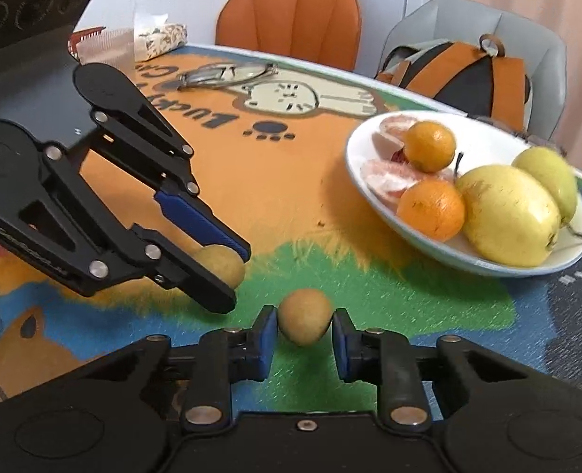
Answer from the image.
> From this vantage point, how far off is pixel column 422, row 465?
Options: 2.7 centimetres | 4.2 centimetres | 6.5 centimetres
4.2 centimetres
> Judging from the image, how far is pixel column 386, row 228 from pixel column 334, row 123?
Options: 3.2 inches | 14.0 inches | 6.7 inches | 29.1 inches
6.7 inches
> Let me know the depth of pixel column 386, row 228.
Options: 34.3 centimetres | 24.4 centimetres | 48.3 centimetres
24.4 centimetres
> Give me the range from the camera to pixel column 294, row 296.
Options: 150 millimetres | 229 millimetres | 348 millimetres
150 millimetres
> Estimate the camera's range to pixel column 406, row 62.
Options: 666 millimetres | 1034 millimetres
666 millimetres
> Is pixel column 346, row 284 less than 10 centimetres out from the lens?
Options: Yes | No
No
